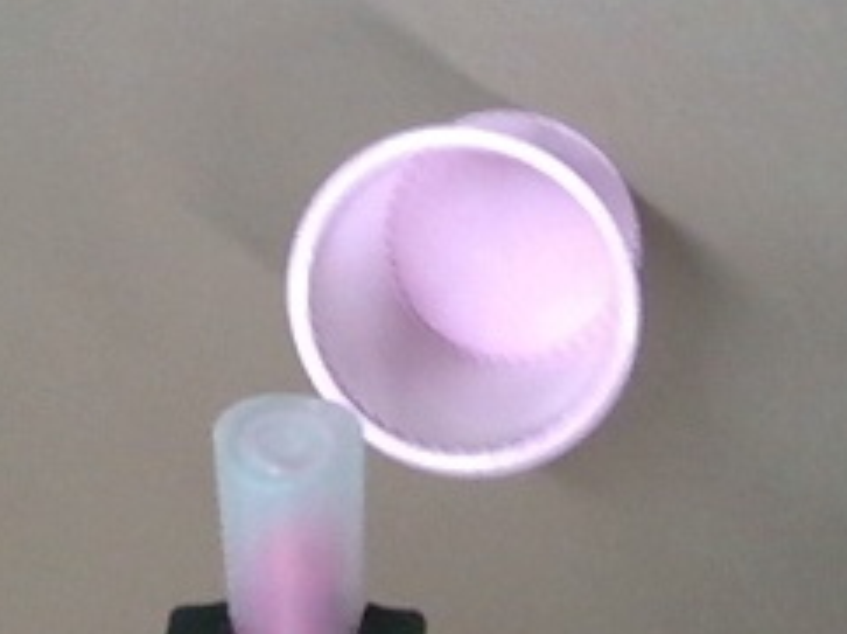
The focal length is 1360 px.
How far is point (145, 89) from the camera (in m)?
0.456
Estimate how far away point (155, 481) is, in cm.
48.0
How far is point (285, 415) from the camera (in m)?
0.143
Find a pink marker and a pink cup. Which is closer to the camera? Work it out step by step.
Pink marker: at (285, 453), depth ≈ 13.9 cm
Pink cup: at (463, 260), depth ≈ 43.4 cm
Compare the depths: 13.9 < 43.4
Closer: pink marker
